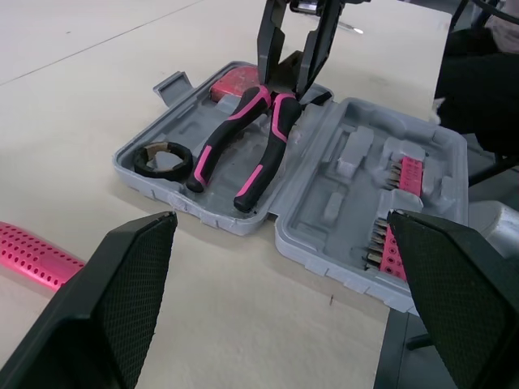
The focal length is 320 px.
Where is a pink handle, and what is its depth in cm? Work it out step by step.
Position in the image: (36, 255)
Edges: (26, 276), (43, 240)
Size in the image = √((43 − 26)² + (276 − 240)²) = 40 px
True size ≈ 2.1 cm
Depth = focal length × true size ÷ size in the image = 320 × 2.1 ÷ 40 = 16.8 cm
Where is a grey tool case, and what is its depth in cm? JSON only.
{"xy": [324, 213], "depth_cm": 22.6}
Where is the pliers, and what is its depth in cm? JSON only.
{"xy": [272, 156], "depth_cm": 22.4}
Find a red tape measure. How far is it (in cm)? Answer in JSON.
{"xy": [231, 80], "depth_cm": 32.3}
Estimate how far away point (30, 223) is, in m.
0.206
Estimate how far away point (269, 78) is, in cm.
26.2
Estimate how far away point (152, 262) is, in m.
0.080
